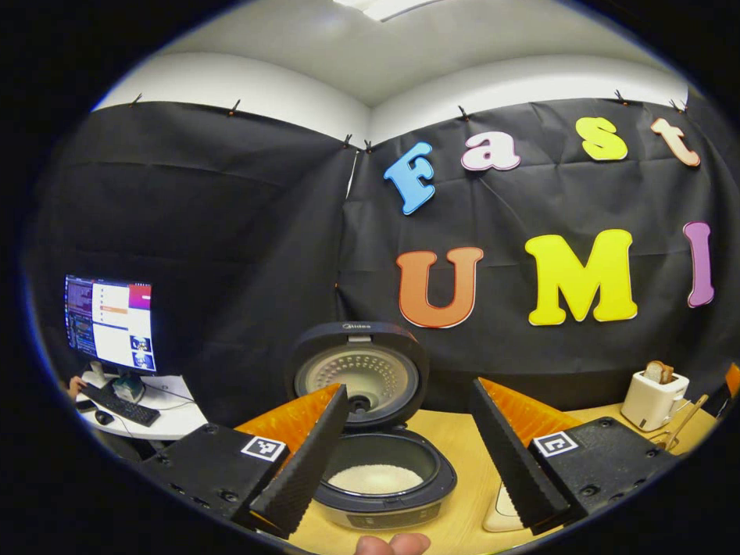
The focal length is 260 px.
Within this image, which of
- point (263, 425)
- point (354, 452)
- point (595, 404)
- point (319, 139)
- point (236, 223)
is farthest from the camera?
point (319, 139)

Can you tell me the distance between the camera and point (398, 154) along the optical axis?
997 millimetres

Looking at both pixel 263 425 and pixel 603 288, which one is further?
pixel 603 288

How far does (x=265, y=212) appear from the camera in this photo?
904mm

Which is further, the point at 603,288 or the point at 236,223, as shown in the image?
the point at 236,223

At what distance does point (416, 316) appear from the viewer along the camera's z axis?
0.80 meters

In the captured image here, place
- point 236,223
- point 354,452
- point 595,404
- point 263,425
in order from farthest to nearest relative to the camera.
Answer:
point 236,223 > point 595,404 > point 354,452 > point 263,425

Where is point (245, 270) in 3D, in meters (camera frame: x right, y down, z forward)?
(-0.485, -0.033, 0.878)

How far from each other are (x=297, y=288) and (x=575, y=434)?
0.98 meters

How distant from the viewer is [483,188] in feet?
2.36

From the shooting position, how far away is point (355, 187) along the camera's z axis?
1.11 metres

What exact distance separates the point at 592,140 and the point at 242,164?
1.26m

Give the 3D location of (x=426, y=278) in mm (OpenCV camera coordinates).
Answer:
(188, 5, 816)

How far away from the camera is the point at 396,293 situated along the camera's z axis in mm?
867

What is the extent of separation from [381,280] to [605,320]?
762mm

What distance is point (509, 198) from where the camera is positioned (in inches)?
25.49

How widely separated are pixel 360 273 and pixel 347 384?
654 mm

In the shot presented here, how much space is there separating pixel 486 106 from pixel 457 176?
49.6 cm

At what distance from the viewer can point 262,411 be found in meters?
0.80

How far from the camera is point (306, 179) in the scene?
100.4 cm

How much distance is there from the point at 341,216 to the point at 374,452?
40.02 inches

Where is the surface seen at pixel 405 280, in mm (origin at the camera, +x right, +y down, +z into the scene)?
(123, 11, 864)

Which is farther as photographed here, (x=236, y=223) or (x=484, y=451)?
(x=236, y=223)
